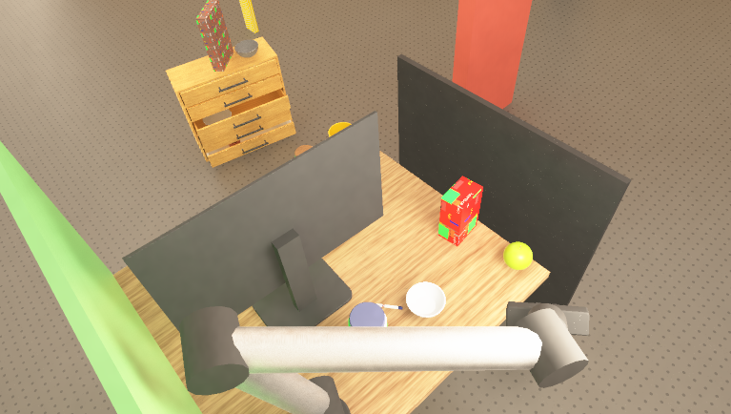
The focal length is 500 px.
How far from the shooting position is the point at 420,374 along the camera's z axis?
3.692 feet

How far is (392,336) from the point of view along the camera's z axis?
71.6 cm

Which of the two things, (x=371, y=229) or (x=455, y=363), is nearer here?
(x=455, y=363)

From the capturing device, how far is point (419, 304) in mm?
1231

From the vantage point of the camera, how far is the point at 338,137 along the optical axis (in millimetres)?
984

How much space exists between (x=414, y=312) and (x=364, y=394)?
21.8 centimetres

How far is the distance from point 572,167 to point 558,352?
760mm

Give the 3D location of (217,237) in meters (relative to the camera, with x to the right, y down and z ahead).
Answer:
(-0.277, 0.056, 0.927)

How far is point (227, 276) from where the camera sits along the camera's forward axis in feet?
3.323

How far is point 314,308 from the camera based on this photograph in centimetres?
123.6

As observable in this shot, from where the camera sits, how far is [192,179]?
105.08 inches

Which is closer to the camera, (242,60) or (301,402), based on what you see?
(301,402)

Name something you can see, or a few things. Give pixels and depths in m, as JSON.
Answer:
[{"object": "bowl", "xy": [425, 300], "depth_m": 1.239}, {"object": "box", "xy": [459, 210], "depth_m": 1.226}, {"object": "monitor", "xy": [267, 238], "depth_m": 1.024}]

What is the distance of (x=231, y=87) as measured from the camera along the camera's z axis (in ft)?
8.076

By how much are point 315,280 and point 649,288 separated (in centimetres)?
154.1

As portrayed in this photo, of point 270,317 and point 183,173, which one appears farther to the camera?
point 183,173

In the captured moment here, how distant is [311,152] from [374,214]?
1.096 feet

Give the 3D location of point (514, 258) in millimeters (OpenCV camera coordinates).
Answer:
(366, 126, 1240)
